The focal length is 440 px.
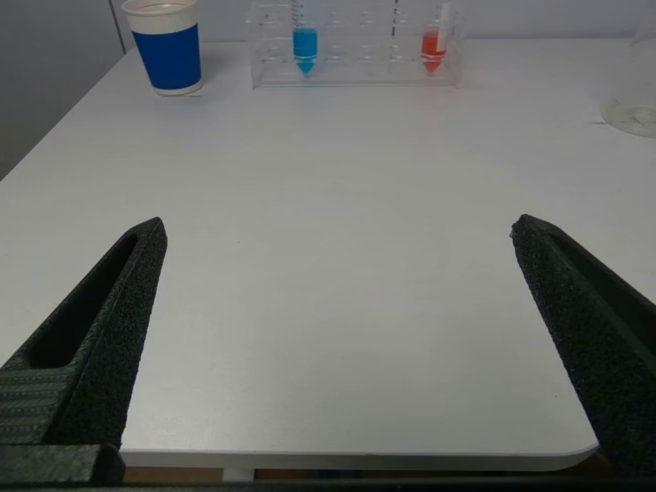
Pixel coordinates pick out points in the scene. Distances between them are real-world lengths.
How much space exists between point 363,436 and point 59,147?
388 millimetres

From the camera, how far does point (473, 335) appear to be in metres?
0.253

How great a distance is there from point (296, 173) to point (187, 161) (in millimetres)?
102

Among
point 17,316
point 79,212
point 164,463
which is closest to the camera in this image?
point 164,463

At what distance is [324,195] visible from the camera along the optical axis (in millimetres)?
352

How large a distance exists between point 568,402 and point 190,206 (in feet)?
0.916

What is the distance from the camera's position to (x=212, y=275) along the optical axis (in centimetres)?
28.7

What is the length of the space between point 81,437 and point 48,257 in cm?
27.7

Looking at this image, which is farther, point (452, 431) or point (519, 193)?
point (519, 193)

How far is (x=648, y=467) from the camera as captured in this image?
2.90 inches

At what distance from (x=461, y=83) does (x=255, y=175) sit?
0.292 meters

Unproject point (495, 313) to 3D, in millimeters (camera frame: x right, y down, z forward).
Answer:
(98, 40, 265)

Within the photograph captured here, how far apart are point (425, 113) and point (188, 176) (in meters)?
0.249

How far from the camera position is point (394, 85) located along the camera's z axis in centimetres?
51.2

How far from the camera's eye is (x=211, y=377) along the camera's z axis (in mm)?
232

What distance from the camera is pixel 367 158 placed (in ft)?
1.295

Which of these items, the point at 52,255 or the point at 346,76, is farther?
the point at 346,76

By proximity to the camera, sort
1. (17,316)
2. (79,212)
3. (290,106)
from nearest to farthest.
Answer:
(17,316) < (79,212) < (290,106)

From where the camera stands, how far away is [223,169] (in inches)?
14.95

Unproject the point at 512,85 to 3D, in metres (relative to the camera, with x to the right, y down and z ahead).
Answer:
(0.212, -0.185, 0.514)

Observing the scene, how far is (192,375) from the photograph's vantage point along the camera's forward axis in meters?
0.233

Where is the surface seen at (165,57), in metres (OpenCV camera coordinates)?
(-0.176, -0.203, 0.464)

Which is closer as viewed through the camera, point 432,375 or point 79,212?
point 432,375
